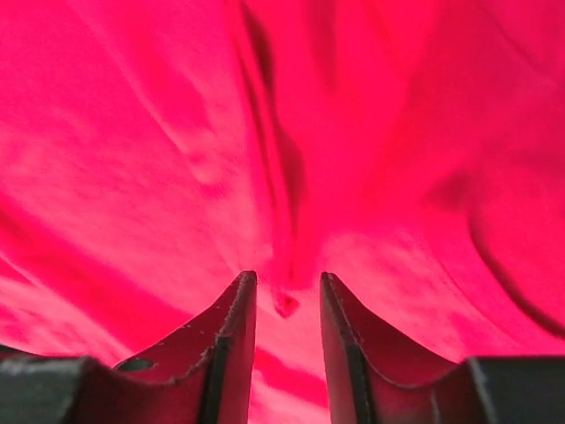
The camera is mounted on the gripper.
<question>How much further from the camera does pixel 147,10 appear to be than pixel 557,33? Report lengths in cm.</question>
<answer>3.2</answer>
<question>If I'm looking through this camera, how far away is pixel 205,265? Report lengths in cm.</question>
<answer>21.9</answer>
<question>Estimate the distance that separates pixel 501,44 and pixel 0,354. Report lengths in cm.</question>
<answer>37.9</answer>
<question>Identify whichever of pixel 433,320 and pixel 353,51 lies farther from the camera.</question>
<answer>pixel 433,320</answer>
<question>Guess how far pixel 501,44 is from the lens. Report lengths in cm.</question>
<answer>13.3</answer>
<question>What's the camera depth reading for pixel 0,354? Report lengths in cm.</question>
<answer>33.3</answer>
